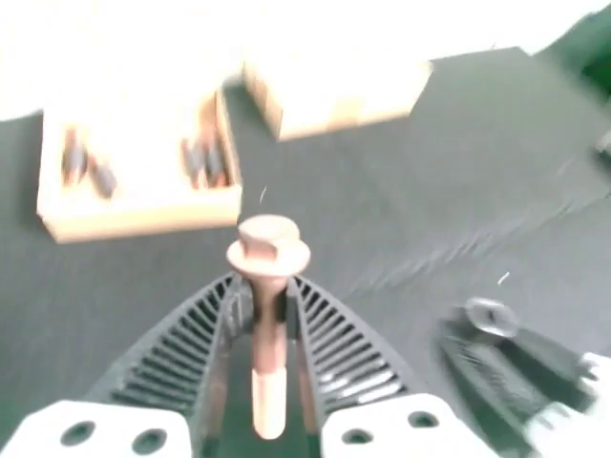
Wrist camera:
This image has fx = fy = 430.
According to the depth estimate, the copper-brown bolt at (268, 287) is 123 millimeters from the camera.
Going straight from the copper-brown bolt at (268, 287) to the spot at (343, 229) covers 302 millimeters.
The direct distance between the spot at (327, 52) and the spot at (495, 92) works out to 239 millimeters.
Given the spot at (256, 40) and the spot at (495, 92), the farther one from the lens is the spot at (495, 92).
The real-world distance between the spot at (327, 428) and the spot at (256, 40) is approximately 474 millimeters.
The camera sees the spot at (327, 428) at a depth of 76 millimeters.
